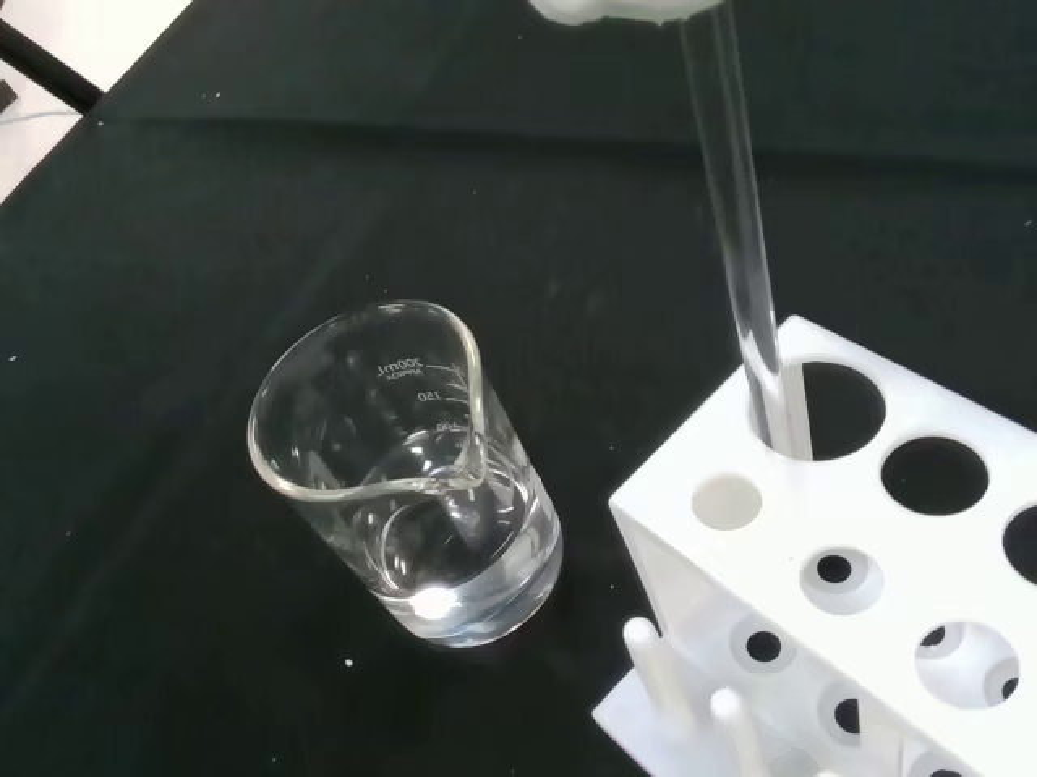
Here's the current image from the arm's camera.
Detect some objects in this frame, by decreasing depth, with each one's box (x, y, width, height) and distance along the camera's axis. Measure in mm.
1. clear glass beaker: [248, 301, 314, 345]; 323 mm
2. white test tube rack: [593, 319, 444, 458]; 206 mm

